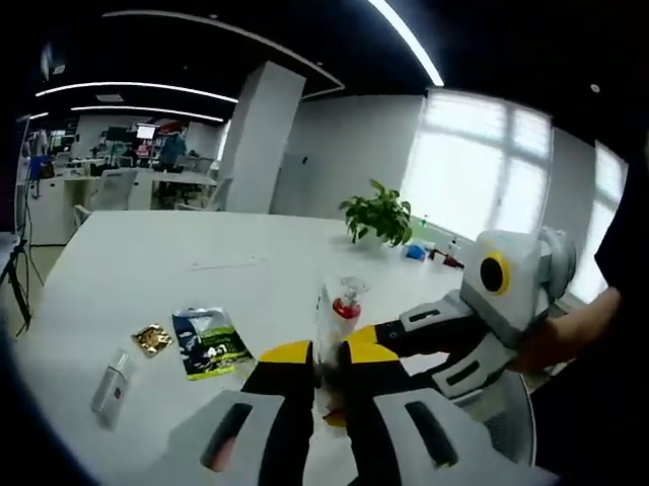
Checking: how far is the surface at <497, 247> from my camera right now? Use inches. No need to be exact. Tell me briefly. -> The z-distance from the camera to the surface at <497, 247> is 4 in.
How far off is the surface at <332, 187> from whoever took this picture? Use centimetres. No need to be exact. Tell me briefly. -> The camera sees the surface at <332, 187> at a depth of 322 cm.
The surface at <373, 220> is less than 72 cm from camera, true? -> No
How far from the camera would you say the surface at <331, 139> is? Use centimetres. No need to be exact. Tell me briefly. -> The surface at <331, 139> sits 320 cm from the camera.
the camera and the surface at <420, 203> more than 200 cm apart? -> Yes
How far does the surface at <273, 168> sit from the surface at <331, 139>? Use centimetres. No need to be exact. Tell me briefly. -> Taking depth into account, the surface at <331, 139> and the surface at <273, 168> are 105 cm apart.
